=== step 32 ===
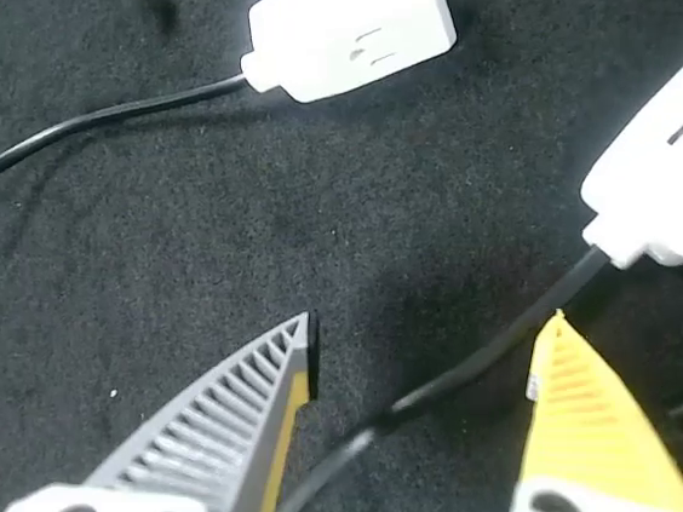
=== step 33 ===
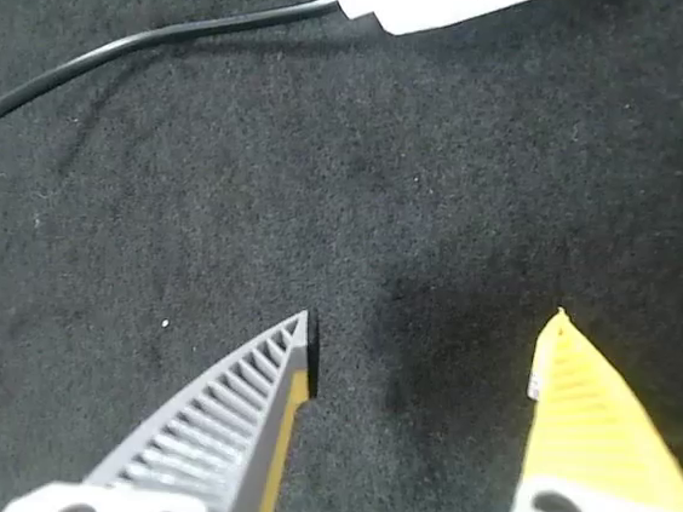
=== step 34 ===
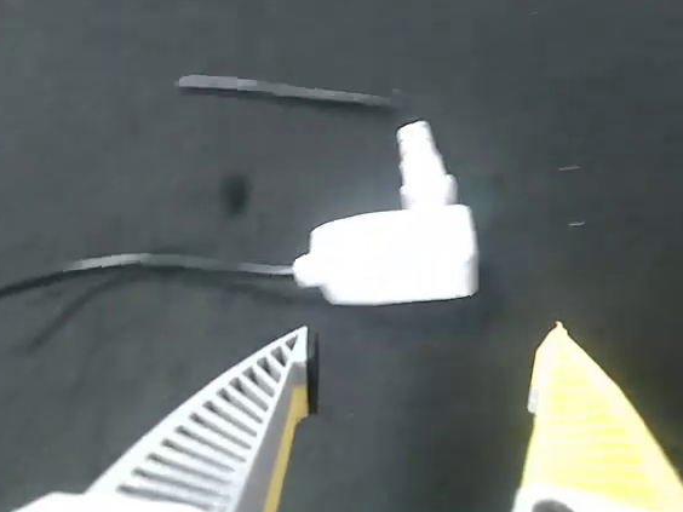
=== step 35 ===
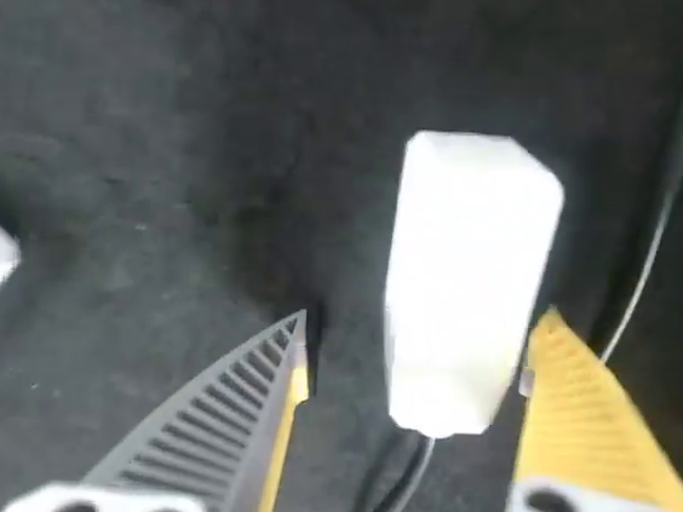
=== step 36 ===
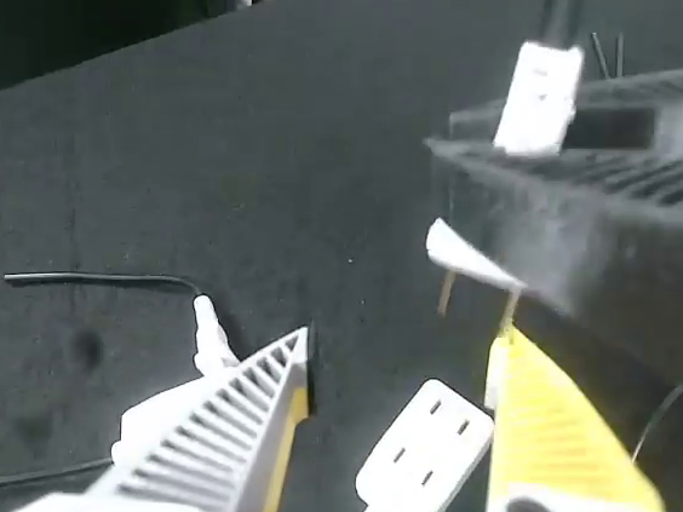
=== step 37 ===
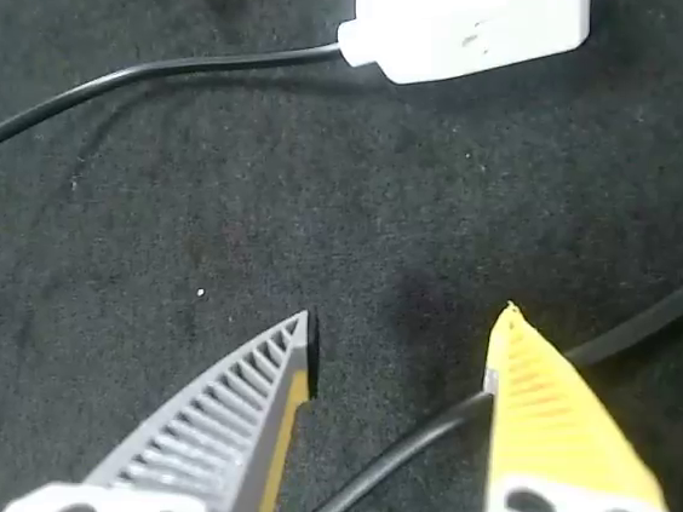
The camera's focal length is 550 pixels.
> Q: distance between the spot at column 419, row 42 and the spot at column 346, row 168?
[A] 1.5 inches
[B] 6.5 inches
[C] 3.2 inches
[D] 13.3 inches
A
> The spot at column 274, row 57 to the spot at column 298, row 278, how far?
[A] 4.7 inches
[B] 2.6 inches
B
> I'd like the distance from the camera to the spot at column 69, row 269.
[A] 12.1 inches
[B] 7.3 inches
B
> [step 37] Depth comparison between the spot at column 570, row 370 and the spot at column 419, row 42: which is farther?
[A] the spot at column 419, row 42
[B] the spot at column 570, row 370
A
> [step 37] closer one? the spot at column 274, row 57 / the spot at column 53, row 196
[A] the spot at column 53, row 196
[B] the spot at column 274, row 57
B
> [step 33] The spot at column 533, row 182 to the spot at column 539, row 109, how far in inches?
0.7 inches
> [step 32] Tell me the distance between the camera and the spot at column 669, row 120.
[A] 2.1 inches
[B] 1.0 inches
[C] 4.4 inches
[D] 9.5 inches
C
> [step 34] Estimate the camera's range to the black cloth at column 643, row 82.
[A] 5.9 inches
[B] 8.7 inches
B
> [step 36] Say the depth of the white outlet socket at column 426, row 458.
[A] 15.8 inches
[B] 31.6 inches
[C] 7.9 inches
C
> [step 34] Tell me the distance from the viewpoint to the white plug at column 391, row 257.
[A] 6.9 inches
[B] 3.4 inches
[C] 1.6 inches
A
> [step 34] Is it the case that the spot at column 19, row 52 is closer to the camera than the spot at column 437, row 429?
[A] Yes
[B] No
B
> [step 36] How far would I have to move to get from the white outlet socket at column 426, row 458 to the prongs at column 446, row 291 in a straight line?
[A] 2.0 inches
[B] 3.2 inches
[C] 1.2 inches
B
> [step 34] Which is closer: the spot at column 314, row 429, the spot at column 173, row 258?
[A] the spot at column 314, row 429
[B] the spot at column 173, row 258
A
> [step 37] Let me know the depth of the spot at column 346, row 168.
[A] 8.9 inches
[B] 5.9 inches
B
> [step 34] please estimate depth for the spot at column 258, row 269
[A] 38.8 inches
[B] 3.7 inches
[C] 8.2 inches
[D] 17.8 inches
C
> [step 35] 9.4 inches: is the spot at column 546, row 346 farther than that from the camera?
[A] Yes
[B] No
B
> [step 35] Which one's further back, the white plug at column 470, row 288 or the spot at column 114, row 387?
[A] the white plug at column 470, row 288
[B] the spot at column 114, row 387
B
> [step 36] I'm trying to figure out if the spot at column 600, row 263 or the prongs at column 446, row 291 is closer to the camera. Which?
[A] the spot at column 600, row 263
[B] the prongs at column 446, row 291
A
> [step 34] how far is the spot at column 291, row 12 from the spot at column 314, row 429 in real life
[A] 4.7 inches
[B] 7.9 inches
B
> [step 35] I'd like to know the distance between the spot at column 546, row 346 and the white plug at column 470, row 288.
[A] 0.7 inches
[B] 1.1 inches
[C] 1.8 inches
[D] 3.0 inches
B
